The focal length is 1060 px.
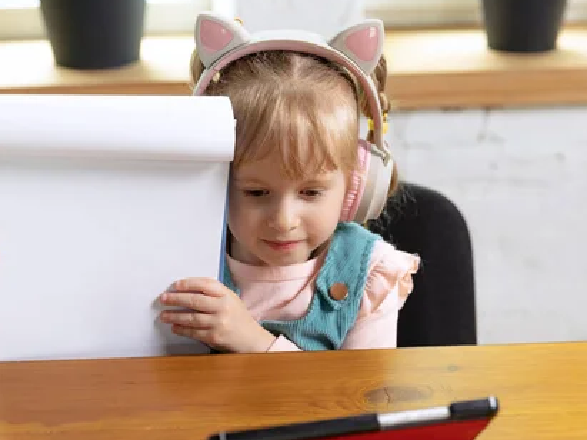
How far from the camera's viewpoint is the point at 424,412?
66 centimetres

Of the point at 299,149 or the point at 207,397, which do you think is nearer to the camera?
the point at 207,397

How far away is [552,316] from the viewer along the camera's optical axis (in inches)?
80.8

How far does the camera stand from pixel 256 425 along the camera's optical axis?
81cm

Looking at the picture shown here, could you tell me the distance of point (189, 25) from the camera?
6.76 feet

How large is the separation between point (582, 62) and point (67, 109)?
1233 millimetres

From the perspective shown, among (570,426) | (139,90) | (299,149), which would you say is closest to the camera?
(570,426)

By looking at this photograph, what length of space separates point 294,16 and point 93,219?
966 millimetres

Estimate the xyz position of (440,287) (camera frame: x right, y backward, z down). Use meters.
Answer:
(0.17, -1.23, 0.08)

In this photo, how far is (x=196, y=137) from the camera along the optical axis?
869 mm

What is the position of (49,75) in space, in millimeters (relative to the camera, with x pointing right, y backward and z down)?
(-410, -1767, -244)

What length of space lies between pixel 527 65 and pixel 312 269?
811mm

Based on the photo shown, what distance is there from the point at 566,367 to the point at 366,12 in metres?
1.28

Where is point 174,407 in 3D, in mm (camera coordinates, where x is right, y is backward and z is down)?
(-93, -832, 148)

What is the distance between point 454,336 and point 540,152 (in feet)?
2.50

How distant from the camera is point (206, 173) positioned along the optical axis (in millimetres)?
904

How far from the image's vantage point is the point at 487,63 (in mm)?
1857

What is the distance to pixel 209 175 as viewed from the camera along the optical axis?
2.97 feet

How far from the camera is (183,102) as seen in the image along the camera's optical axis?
2.89 feet

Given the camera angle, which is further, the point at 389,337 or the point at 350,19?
the point at 350,19

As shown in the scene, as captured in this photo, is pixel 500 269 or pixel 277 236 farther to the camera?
pixel 500 269

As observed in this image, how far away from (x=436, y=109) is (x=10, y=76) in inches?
28.6

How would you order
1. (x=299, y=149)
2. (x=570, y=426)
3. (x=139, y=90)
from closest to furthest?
(x=570, y=426), (x=299, y=149), (x=139, y=90)
